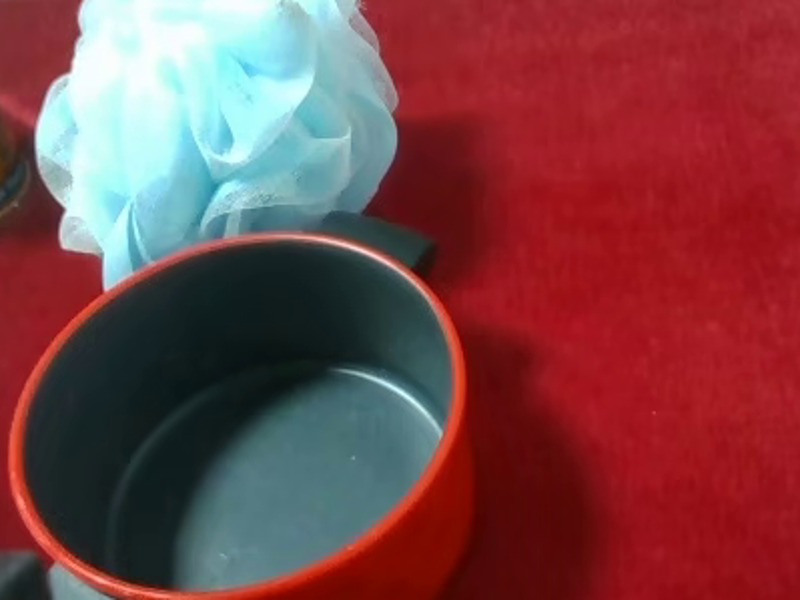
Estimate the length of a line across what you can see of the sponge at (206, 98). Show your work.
True span ≈ 13.9 cm
Opposite edges: (39, 149), (377, 48)
Apparent span = √((377 - 39)² + (149 - 48)²) = 353 px
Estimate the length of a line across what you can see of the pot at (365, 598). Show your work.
True span ≈ 14.1 cm
Opposite edges: (11, 477), (469, 445)
Apparent span = √((469 - 11)² + (477 - 445)²) = 459 px
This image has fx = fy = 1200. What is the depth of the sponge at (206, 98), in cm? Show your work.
Depth = focal length · true span / apparent span = 1200 · 13.9 / 353 = 47.3 cm
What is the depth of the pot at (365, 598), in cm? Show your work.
Depth = focal length · true span / apparent span = 1200 · 14.1 / 459 = 36.9 cm
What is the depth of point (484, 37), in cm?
60.7
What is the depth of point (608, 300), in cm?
48.7
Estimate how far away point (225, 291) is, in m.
0.443
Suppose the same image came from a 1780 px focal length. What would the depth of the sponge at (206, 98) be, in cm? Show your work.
Depth = focal length · true span / apparent span = 1780 · 13.9 / 353 = 70.1 cm
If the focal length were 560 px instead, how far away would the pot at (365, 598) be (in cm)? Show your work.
Depth = focal length · true span / apparent span = 560 · 14.1 / 459 = 17.2 cm
